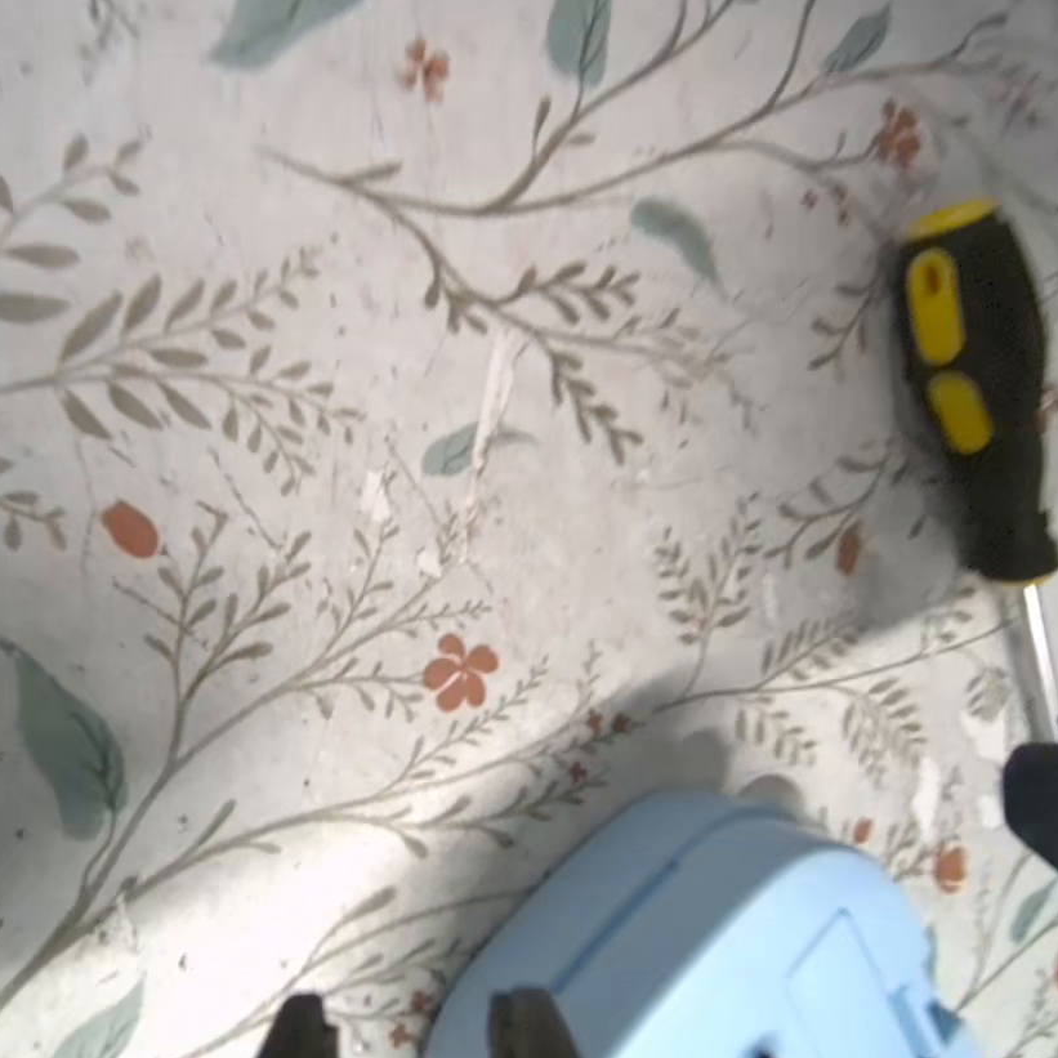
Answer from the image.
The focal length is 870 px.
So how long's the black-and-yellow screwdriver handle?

8.0 cm

